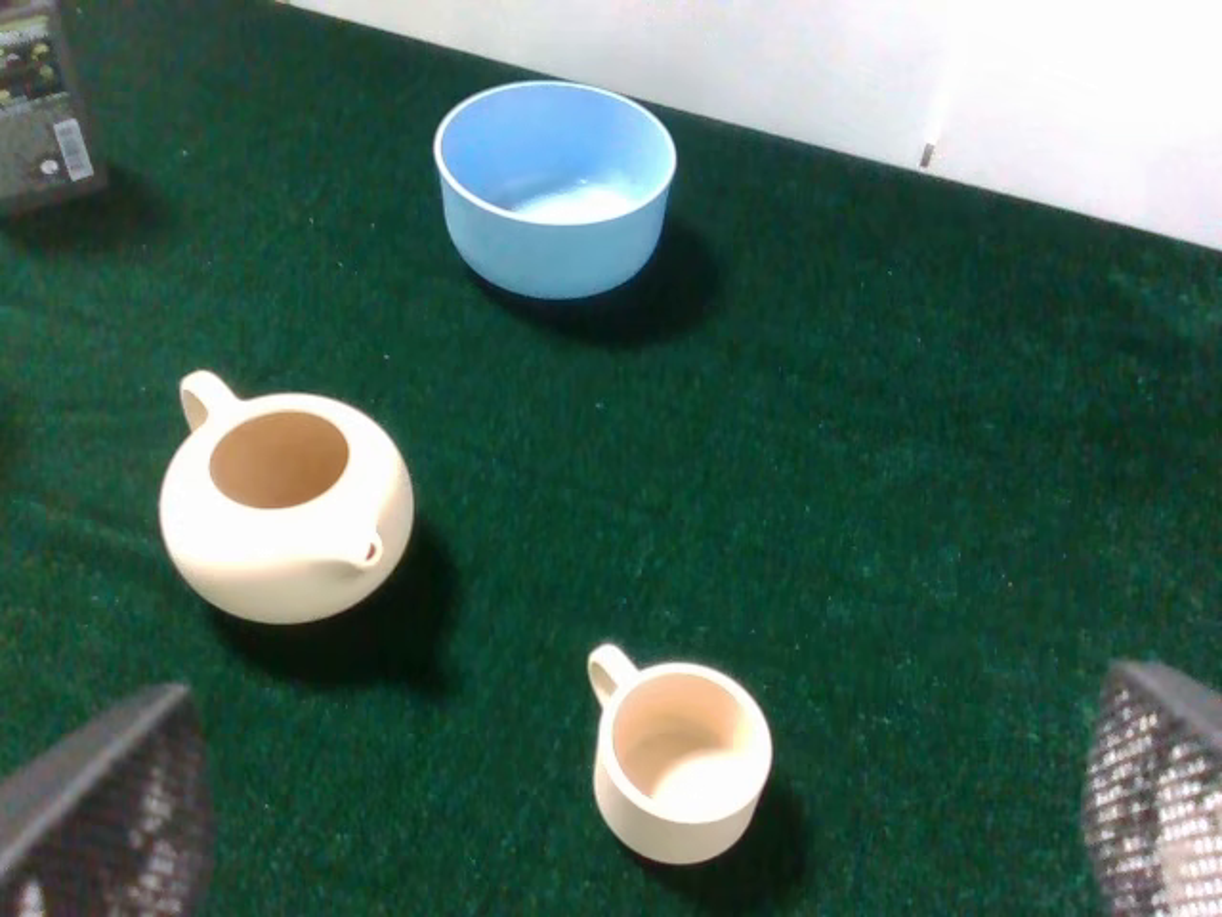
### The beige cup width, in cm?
5.6 cm

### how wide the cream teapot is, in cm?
8.7 cm

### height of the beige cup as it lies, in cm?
4.1 cm

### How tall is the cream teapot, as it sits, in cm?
6.0 cm

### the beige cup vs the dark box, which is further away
The dark box

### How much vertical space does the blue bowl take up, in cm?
6.0 cm

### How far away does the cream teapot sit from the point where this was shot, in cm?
39.4 cm

